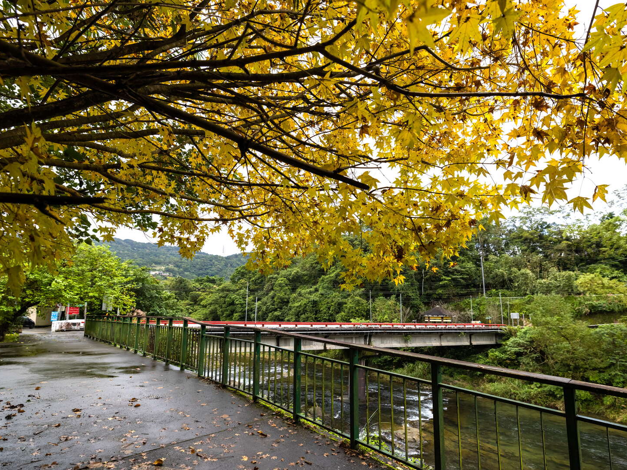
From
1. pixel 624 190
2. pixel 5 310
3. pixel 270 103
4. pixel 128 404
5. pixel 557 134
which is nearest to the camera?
pixel 557 134

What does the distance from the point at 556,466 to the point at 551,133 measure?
13.3 metres

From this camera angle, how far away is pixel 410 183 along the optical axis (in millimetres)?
4169

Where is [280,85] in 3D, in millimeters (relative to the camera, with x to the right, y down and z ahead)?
(-402, -1819, 4415)

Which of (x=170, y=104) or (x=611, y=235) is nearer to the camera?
(x=170, y=104)

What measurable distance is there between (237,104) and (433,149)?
223 centimetres

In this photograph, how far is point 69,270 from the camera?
19256 millimetres

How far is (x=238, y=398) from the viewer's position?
569 cm

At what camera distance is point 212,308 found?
5625 cm

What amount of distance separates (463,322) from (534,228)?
23.0 meters

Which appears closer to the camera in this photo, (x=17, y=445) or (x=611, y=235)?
(x=17, y=445)

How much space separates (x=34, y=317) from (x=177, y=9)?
51.2 m

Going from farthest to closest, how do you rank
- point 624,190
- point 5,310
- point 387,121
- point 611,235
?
point 624,190 → point 611,235 → point 5,310 → point 387,121

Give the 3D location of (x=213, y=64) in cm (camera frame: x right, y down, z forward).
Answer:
(-58, -99, 211)

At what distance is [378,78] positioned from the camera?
83.9 inches

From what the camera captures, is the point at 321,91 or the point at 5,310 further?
the point at 5,310

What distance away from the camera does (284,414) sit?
4.97 meters

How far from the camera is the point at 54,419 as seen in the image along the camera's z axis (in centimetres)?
474

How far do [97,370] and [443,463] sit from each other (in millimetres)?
8109

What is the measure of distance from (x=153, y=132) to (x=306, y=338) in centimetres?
310

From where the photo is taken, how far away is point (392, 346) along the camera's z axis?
27.6 meters

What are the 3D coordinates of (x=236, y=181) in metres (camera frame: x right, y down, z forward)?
(-0.88, -0.61, 4.15)

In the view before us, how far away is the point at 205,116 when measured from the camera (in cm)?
491
